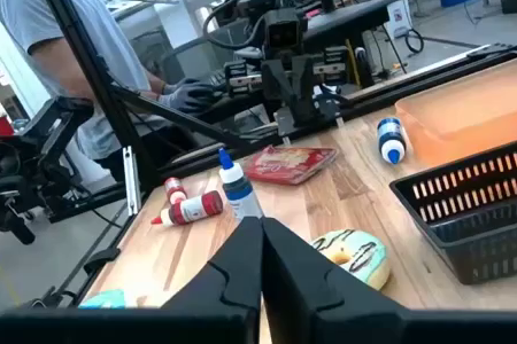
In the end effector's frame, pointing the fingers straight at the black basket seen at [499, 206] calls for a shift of 24.2 cm right and 9.7 cm down.
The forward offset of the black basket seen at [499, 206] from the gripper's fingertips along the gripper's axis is 21.4 cm.
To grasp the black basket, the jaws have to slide right.
